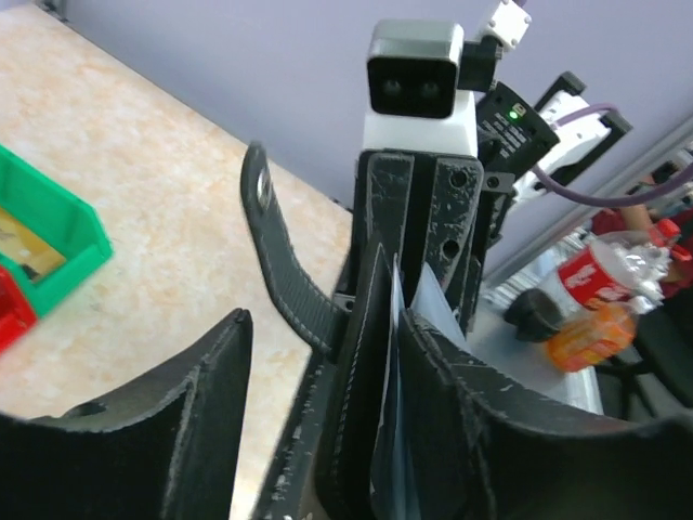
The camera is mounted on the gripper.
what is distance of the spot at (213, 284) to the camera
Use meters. ~0.647 m
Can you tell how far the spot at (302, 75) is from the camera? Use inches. ~33.0 in
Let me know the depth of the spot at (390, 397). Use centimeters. ~13.4 cm
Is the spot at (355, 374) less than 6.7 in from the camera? yep
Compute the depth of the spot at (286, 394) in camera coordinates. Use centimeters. ~60.5 cm
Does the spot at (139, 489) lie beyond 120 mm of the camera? nope
